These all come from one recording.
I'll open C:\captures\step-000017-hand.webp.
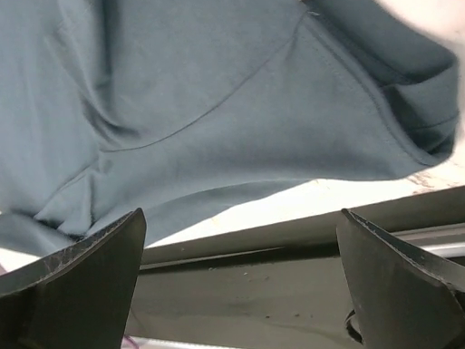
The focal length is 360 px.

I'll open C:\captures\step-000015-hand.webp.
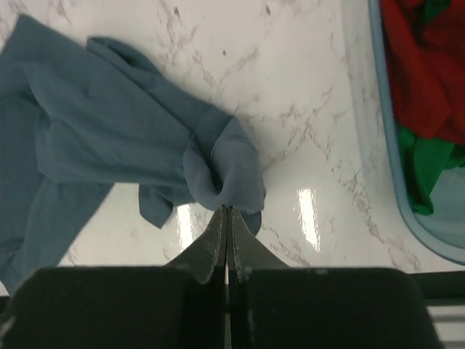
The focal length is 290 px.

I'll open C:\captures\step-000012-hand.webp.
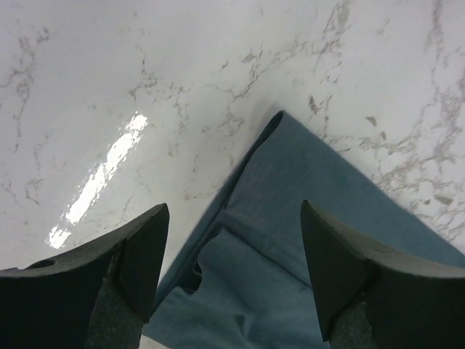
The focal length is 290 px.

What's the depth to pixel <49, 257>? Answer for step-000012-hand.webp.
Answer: 222 millimetres
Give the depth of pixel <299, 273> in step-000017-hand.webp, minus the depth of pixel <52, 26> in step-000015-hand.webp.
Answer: -137 millimetres
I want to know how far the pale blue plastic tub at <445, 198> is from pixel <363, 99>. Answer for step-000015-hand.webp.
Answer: 151 millimetres
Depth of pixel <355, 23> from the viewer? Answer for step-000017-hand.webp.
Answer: 177 millimetres
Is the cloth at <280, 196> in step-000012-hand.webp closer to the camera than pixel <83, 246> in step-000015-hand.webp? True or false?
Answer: true
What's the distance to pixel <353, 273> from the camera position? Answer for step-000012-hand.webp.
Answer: 80 millimetres
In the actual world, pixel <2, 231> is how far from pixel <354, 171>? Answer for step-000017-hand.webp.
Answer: 515 millimetres
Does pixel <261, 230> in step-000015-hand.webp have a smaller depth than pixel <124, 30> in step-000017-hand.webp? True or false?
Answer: false
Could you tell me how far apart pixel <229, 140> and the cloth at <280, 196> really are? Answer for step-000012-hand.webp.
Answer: 68 millimetres
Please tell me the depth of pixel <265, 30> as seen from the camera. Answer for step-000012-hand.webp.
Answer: 237 millimetres
